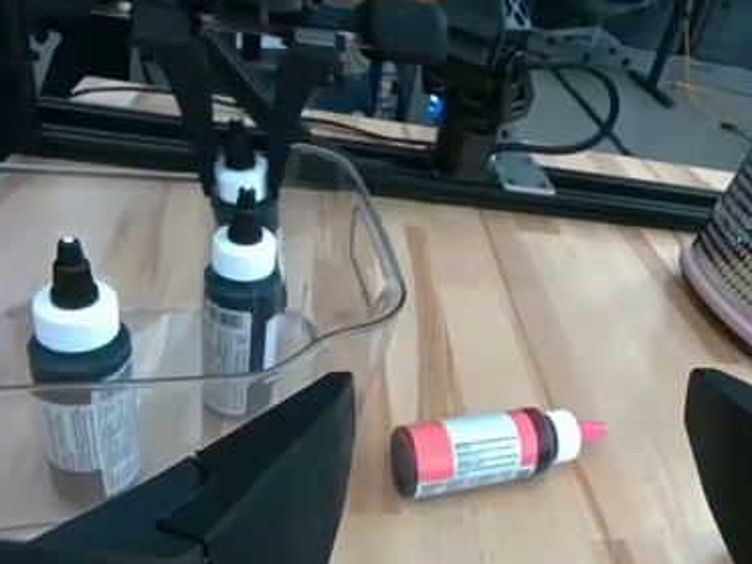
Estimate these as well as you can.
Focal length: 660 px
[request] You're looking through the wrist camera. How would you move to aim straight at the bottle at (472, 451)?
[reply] left 0.013 metres, then down 0.123 metres
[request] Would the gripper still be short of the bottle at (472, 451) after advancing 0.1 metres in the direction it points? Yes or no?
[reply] yes
